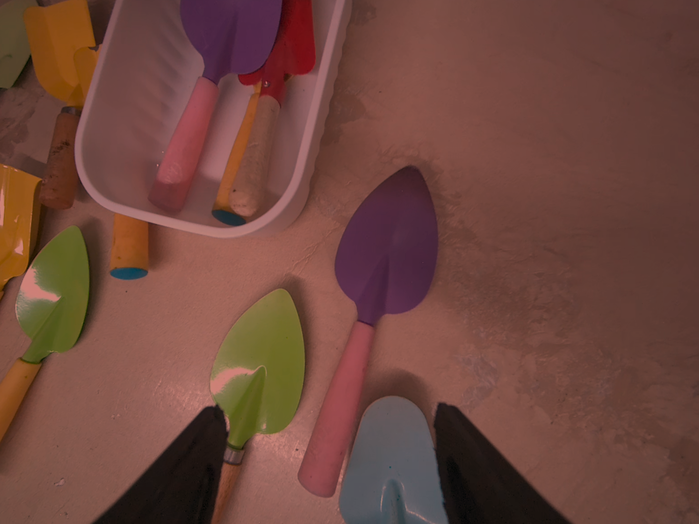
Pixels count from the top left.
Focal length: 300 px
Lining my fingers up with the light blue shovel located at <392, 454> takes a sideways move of 4.5 cm right.
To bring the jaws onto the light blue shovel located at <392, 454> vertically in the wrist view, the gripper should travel 12.7 cm down.
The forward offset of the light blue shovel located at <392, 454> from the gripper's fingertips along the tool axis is 7.2 cm.
